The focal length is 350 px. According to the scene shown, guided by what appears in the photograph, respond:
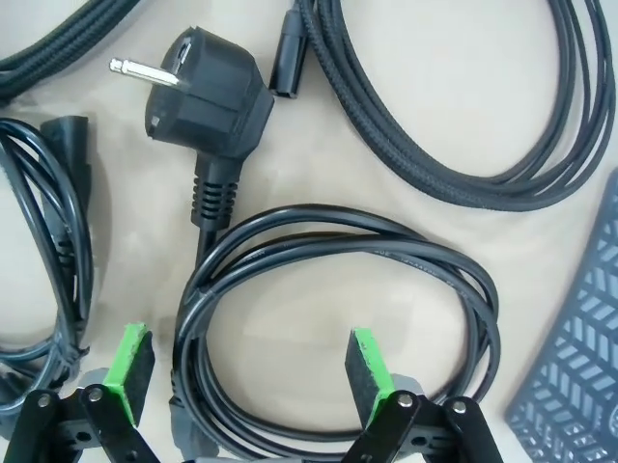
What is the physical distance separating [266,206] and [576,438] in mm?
213

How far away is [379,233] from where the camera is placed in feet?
0.45

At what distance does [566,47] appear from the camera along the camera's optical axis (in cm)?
13.2

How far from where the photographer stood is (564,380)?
0.16 metres

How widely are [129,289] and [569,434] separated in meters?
0.25

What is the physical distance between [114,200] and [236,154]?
5.7 centimetres

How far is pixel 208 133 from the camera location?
0.10 m

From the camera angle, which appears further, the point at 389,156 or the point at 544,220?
the point at 544,220

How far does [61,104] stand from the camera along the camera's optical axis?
11.2 centimetres

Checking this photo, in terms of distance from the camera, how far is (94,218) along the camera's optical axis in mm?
127

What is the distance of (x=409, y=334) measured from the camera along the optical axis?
165mm

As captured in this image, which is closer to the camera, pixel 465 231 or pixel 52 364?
pixel 52 364

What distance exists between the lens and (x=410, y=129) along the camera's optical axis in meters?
0.14

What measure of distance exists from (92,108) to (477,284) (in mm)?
192

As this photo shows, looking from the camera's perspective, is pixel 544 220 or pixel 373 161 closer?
pixel 373 161

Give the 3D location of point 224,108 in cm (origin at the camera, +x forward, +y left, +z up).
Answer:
(9.9, 2.6, 4.0)

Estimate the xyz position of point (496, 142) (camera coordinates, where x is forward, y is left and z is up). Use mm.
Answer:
(145, -88, 46)

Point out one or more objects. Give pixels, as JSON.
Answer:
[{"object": "braided cable", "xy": [541, 183]}]
